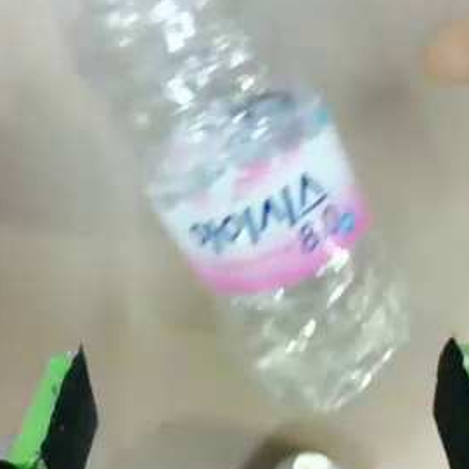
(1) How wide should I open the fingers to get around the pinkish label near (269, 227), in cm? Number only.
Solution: 3.0
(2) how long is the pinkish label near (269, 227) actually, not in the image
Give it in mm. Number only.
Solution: 44
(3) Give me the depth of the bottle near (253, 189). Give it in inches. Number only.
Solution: 5.5
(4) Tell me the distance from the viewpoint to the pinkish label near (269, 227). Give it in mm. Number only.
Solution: 142
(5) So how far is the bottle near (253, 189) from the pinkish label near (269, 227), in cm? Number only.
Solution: 0.9
